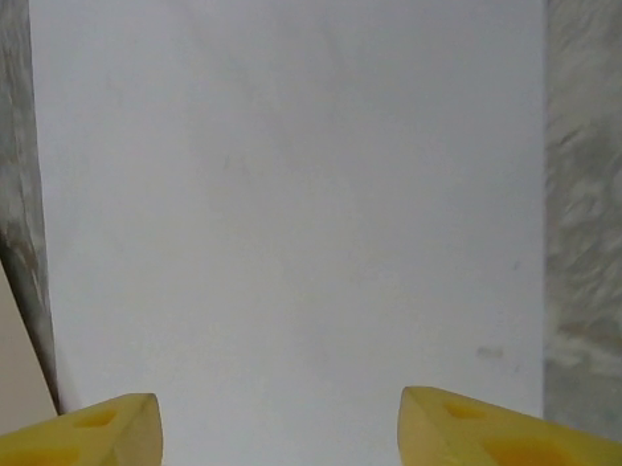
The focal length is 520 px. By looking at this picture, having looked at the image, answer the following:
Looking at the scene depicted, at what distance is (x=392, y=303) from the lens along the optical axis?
0.154 metres

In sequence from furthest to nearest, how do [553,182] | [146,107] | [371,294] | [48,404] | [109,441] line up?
[48,404], [146,107], [371,294], [553,182], [109,441]

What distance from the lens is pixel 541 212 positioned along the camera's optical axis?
131mm

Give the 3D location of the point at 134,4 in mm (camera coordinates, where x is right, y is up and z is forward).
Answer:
(-68, 88, 191)

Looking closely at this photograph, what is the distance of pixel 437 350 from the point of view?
0.149m

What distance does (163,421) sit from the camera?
0.208 meters

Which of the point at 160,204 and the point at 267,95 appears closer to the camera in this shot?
the point at 267,95

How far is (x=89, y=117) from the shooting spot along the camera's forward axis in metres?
0.211

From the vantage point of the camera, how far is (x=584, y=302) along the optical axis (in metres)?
0.129

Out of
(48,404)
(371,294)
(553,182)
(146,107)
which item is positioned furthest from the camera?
(48,404)

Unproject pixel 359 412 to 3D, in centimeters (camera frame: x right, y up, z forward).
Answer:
(1.5, -5.6, 16.3)

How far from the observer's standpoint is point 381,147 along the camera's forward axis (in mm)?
150

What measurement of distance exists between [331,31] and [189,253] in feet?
0.306

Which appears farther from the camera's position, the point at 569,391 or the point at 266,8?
the point at 266,8

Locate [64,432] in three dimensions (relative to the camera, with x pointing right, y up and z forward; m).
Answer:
(-0.036, -0.029, 0.073)

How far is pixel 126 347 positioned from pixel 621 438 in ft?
0.572

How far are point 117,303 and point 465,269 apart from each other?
0.144 meters

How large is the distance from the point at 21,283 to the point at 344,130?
0.190m

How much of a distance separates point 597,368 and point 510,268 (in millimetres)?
31

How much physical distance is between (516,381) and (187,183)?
0.407ft

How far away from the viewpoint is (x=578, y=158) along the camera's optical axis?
0.126 metres

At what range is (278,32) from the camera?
0.530ft

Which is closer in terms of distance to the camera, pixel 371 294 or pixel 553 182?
pixel 553 182
